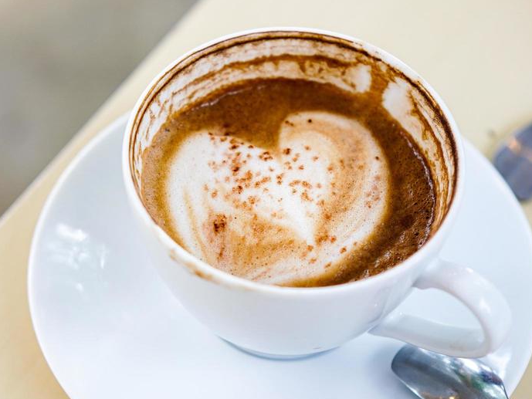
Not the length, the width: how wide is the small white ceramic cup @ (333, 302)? About 0.092 meters.
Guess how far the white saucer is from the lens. About 0.348 meters.
